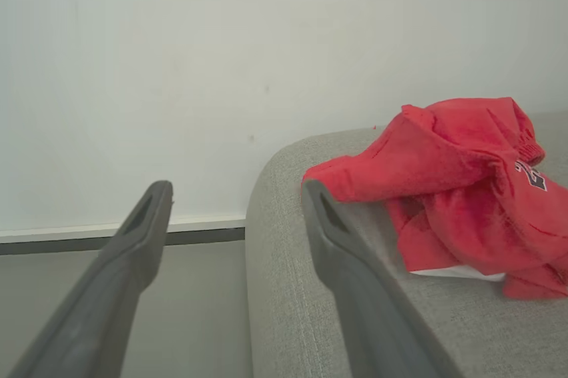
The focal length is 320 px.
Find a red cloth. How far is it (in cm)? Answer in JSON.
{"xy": [483, 215], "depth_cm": 18.1}
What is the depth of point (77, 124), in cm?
53.8
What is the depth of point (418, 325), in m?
0.062
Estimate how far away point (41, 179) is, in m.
0.601
